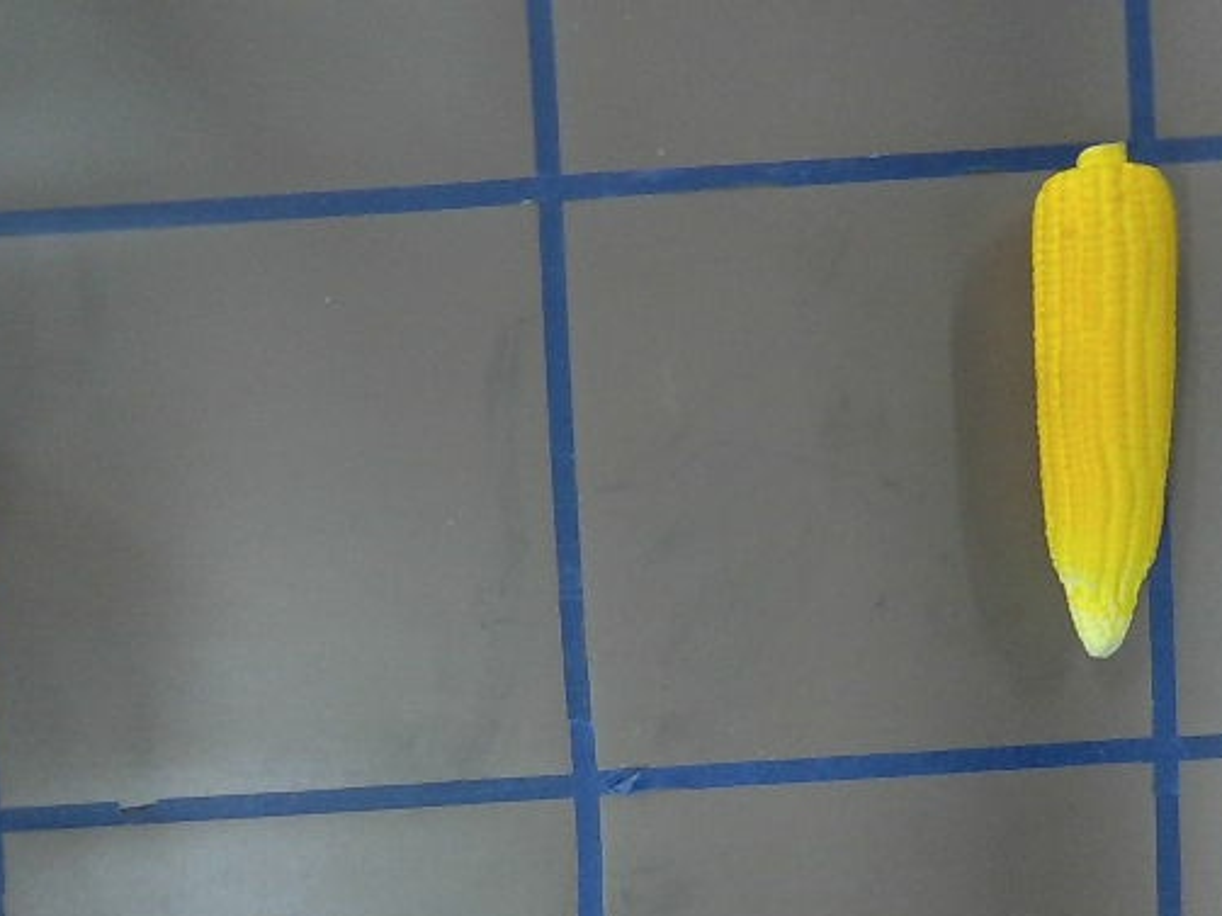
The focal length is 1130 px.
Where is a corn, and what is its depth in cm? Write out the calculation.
Location: (1104, 392)
Edges: (1105, 144), (1105, 657)
Size in pixels = 657 - 144 = 513 px
Real size ≈ 18.9 cm
Depth = focal length * real size / size in pixels = 1130 * 18.9 / 513 = 41.6 cm
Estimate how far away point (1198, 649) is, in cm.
45.7
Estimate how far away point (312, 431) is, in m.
0.449
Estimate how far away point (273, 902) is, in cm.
46.2
